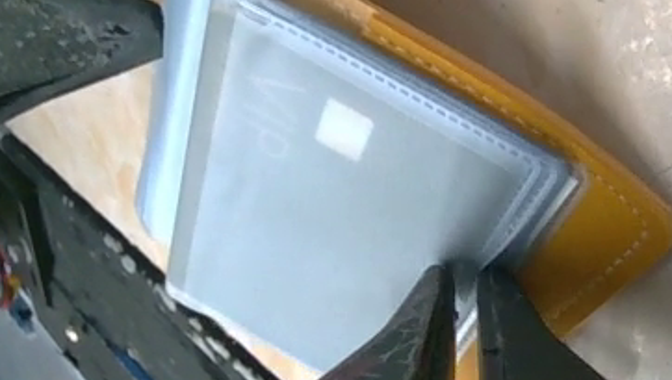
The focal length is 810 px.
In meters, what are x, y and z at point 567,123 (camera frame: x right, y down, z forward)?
(0.036, -0.010, 0.120)

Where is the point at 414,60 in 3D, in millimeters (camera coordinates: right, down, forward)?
(13, -21, 128)

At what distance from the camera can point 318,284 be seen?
162mm

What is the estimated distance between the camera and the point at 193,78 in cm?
15.4

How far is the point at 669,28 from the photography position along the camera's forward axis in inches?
4.18

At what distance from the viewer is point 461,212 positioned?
134 mm

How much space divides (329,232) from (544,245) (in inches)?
1.68

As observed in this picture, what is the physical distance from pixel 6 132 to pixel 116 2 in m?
0.30

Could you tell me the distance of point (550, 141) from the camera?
122mm

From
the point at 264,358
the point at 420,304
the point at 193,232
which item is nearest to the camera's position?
the point at 420,304

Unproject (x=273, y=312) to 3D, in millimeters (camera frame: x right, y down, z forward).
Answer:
(-12, 25, 174)

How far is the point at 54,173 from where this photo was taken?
0.41 meters

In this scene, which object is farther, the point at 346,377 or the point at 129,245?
the point at 129,245

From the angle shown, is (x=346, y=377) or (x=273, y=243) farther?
(x=273, y=243)

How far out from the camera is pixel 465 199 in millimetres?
132

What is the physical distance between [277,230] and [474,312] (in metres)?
0.04

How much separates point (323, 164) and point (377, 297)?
0.03 metres

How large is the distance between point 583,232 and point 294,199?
0.06m

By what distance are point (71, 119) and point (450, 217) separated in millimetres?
247

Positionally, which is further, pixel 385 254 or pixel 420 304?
pixel 385 254

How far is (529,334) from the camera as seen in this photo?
0.338 feet

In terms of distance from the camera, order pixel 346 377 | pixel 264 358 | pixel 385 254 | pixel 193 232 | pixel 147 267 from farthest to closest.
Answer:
pixel 147 267 → pixel 264 358 → pixel 193 232 → pixel 385 254 → pixel 346 377

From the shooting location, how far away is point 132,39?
17.0 cm
